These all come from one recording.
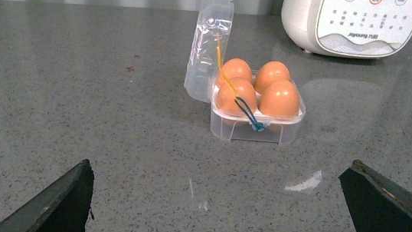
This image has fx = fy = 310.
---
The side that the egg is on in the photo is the right.
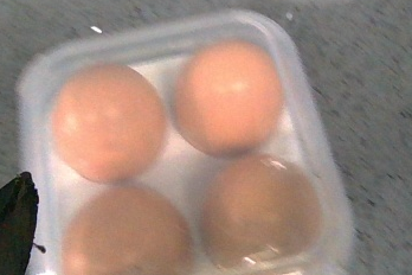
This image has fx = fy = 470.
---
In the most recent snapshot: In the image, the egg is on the left.
